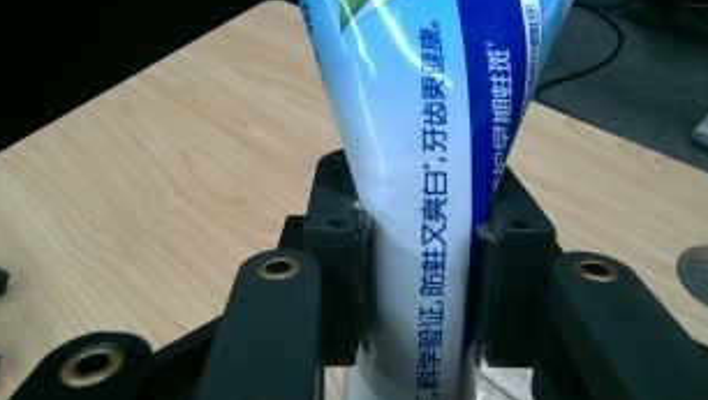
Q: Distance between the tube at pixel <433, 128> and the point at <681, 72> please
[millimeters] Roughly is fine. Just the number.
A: 1636
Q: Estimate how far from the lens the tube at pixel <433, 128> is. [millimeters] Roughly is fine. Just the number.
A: 76
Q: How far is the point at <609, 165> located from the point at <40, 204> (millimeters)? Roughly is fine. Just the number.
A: 470
